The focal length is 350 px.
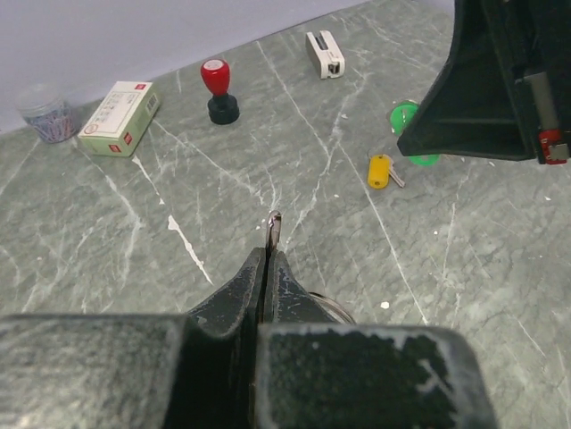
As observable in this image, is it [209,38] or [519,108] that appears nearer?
[519,108]

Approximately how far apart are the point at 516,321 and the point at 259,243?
0.777ft

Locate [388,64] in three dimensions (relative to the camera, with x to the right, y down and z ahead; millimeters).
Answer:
(161, -235, 538)

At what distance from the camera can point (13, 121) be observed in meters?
0.494

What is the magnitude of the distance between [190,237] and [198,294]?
0.066m

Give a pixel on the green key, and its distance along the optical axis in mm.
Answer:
[404, 116], 218 mm

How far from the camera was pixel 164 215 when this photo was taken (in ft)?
1.243

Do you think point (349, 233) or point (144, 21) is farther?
point (144, 21)

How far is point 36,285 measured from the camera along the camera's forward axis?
334mm

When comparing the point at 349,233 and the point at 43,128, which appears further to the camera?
the point at 43,128

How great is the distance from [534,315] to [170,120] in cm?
46.7

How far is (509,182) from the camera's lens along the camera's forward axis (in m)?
0.383

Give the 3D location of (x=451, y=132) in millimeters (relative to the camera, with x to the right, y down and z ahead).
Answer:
(95, -48, 198)

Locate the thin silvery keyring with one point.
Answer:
[275, 223]

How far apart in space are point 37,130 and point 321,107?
376 millimetres

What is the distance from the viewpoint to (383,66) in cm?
53.5

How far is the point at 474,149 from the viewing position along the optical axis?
0.635 feet

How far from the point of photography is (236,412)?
0.070m

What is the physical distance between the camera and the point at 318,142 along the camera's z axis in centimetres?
43.7
